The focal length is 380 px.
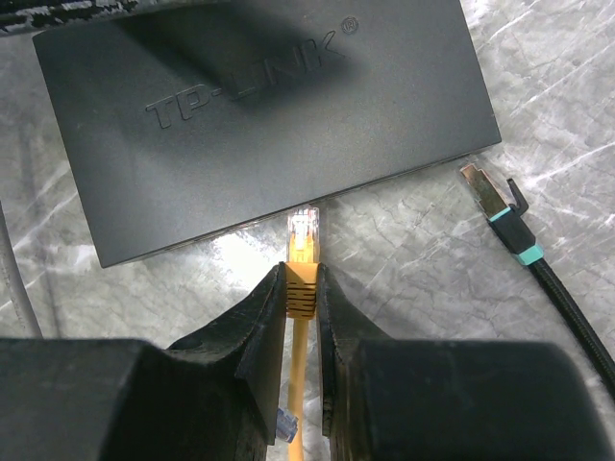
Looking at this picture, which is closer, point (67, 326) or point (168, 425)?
point (168, 425)

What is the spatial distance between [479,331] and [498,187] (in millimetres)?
58

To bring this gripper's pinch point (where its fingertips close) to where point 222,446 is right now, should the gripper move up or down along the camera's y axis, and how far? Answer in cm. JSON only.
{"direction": "down", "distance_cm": 1.7}

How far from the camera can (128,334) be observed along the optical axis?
7.20 inches

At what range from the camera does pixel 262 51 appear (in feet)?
0.442

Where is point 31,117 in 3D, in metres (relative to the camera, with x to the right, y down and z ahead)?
(-0.140, -0.055, 0.185)

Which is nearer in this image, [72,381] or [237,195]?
[72,381]

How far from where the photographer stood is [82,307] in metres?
0.187

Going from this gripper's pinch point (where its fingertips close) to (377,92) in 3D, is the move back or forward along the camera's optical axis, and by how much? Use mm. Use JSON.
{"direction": "back", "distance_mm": 19}

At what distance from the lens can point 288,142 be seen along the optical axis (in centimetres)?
13.5

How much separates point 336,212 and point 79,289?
0.441 feet

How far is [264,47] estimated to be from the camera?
13.5 centimetres

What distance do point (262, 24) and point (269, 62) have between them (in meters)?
0.014

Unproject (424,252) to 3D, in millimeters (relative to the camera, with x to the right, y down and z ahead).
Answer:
(44, 10, 153)

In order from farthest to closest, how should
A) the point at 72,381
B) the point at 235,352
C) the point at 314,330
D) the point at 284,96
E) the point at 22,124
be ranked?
1. the point at 22,124
2. the point at 314,330
3. the point at 284,96
4. the point at 235,352
5. the point at 72,381

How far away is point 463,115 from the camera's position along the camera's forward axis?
127 millimetres

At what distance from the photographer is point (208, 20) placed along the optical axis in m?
0.137

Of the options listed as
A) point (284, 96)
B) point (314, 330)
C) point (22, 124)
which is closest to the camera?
point (284, 96)

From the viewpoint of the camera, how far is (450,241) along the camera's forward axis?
15.1cm

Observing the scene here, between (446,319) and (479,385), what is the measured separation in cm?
13.1

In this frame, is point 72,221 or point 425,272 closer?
point 425,272

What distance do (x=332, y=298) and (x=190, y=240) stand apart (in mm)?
69

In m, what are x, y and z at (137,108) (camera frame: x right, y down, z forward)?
(-0.068, -0.046, 0.143)

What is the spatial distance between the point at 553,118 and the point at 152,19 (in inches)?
6.11

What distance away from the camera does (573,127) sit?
14.0 centimetres

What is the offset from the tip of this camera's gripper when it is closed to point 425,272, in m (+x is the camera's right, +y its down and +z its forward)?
(0.050, -0.001, 0.005)

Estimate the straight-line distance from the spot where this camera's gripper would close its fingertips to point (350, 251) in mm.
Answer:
24
